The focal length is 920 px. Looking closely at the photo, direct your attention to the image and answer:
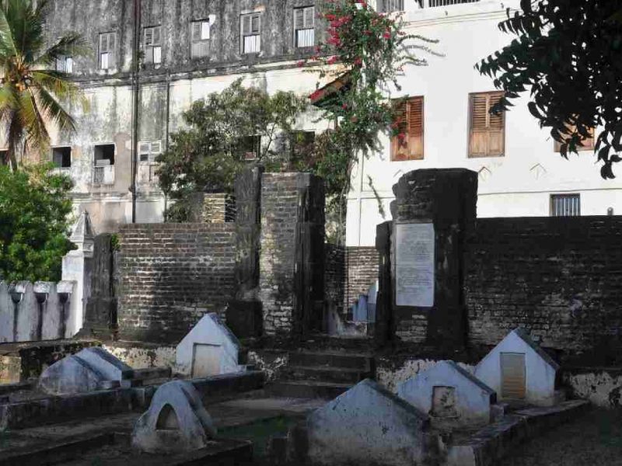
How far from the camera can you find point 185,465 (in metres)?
7.22

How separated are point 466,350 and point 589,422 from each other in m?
2.38

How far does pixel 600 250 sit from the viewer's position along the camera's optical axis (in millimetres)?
11664

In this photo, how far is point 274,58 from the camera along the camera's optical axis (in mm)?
29688

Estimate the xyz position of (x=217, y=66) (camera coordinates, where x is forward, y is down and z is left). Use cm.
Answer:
(3072, -558, 313)

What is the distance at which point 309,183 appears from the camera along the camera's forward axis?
1392 cm

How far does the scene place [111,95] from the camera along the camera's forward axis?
32.8 m

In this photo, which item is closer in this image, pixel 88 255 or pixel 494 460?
pixel 494 460

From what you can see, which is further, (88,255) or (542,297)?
(88,255)

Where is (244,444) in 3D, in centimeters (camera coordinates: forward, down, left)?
(799, 184, 58)

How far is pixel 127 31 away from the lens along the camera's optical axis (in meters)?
33.3

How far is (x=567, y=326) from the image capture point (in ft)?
38.9

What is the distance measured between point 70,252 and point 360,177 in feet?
25.8

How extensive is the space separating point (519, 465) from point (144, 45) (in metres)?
27.5

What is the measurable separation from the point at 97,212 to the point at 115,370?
74.9 feet

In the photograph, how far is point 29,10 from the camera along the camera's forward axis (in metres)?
27.5

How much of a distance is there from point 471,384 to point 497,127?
13035 mm

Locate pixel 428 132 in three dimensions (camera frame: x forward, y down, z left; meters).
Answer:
(22.34, -2.45, -2.87)

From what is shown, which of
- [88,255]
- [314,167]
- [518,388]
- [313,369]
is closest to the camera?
[518,388]

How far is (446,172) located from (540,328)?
2465mm

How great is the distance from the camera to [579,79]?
7.70m

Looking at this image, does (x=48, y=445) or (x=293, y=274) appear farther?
(x=293, y=274)

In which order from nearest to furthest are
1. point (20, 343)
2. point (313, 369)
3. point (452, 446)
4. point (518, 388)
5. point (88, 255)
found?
point (452, 446)
point (518, 388)
point (313, 369)
point (20, 343)
point (88, 255)
